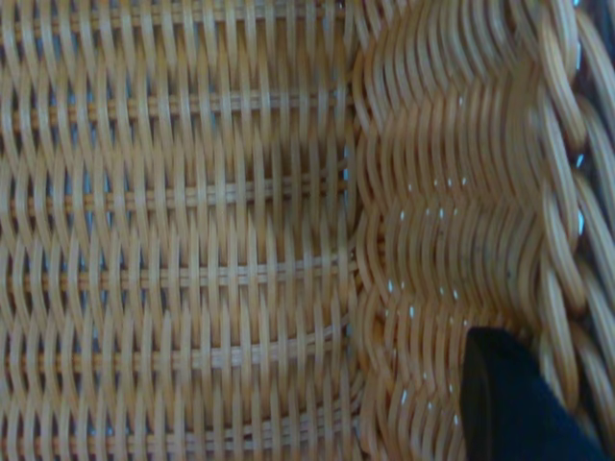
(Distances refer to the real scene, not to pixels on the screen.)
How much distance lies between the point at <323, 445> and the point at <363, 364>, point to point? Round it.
3 cm
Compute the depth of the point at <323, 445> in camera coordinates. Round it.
19 cm
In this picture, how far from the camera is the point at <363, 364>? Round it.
18 cm
